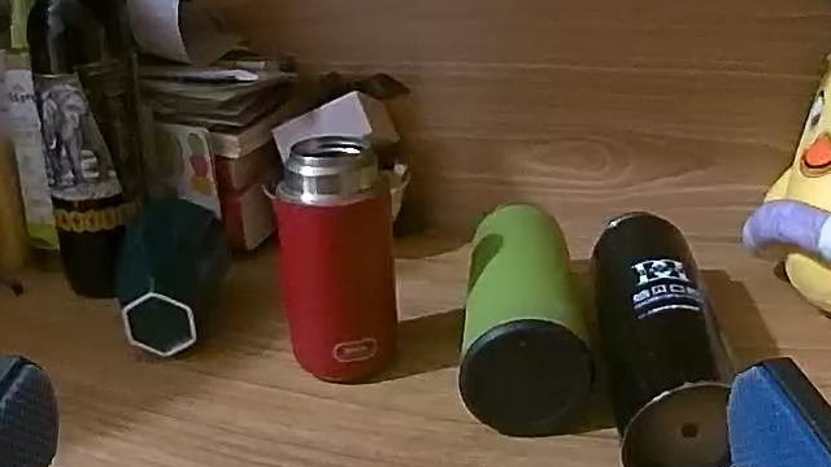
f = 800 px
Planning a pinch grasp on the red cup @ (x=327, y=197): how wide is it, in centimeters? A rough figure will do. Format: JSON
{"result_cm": 6}

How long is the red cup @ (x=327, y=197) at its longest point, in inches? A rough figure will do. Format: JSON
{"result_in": 5}

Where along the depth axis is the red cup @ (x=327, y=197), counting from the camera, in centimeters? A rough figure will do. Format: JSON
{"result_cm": 41}

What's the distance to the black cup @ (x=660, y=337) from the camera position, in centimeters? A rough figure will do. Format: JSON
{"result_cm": 34}

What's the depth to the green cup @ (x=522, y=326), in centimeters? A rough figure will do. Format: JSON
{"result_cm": 36}

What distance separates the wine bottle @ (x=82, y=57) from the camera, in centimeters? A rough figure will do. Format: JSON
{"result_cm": 50}

